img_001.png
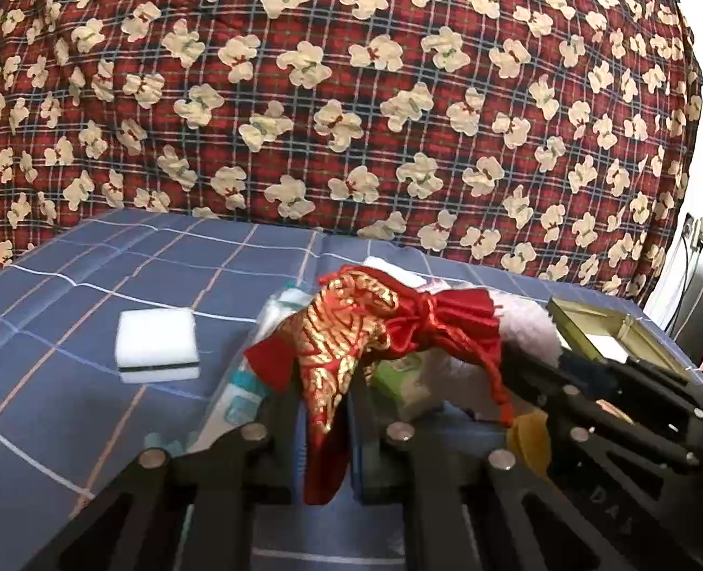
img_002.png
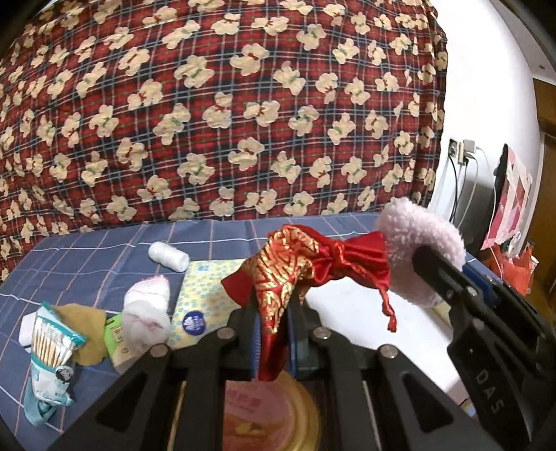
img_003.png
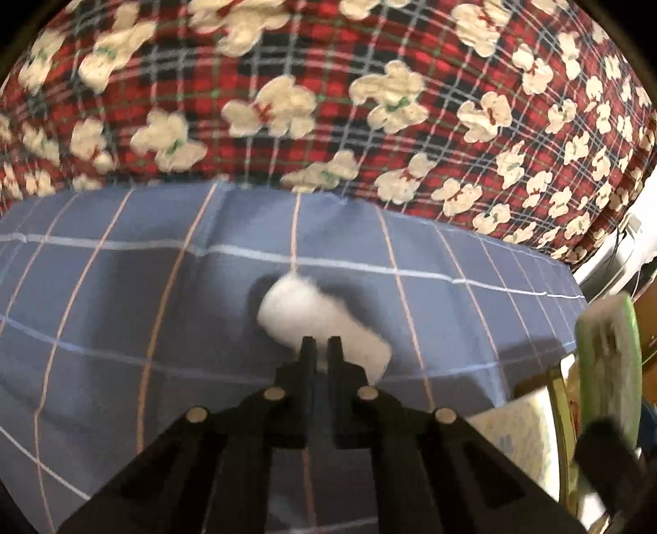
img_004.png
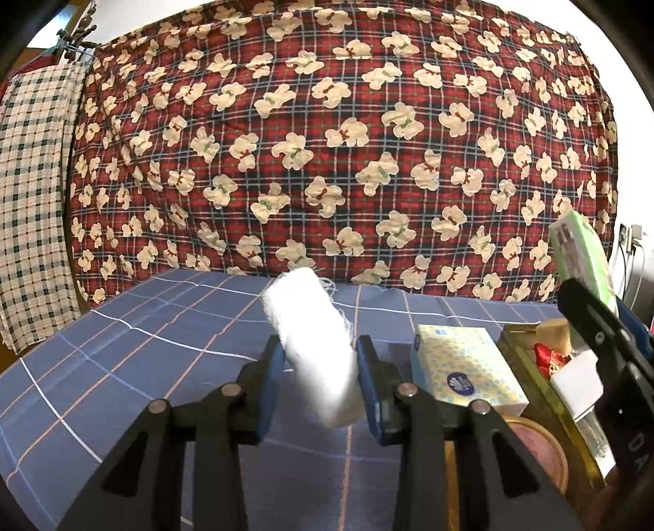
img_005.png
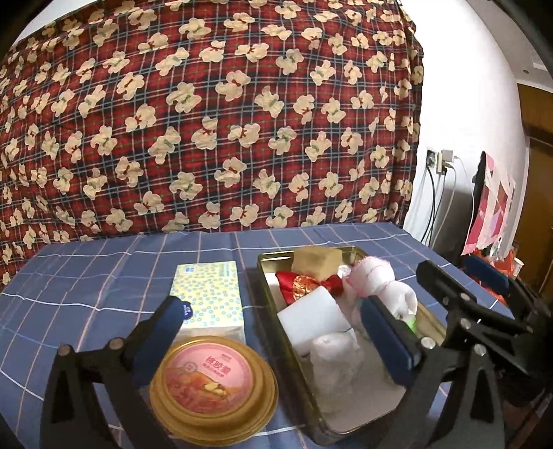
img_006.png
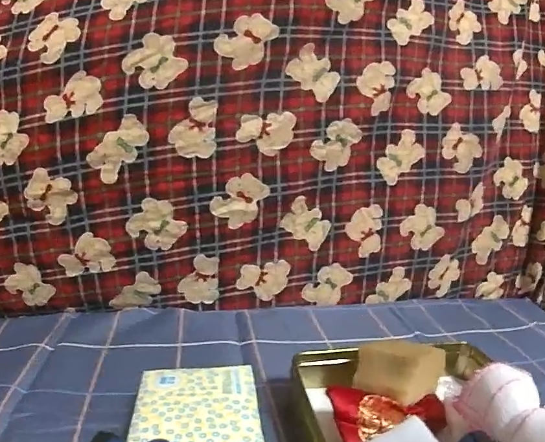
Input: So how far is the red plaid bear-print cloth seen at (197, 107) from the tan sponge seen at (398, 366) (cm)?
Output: roughly 36.6 cm
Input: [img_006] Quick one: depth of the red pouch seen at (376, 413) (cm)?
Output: roughly 25.2 cm
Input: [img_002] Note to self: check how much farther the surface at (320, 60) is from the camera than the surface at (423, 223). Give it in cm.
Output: roughly 27.5 cm
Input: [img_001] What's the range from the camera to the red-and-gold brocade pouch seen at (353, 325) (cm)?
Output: roughly 10.6 cm
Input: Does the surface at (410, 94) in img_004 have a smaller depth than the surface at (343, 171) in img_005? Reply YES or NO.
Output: YES
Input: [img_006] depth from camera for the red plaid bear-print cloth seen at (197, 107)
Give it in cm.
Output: roughly 46.7 cm
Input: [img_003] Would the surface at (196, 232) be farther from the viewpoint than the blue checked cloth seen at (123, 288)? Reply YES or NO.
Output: YES
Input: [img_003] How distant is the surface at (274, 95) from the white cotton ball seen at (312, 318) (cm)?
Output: roughly 17.0 cm
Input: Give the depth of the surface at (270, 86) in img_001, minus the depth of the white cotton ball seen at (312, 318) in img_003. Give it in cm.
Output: 25.4 cm
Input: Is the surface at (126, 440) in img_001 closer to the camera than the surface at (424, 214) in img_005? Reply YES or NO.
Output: YES
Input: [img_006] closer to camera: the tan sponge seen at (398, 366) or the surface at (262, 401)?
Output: the tan sponge seen at (398, 366)
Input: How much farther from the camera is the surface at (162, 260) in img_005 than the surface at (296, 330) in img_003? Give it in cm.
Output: 25.9 cm
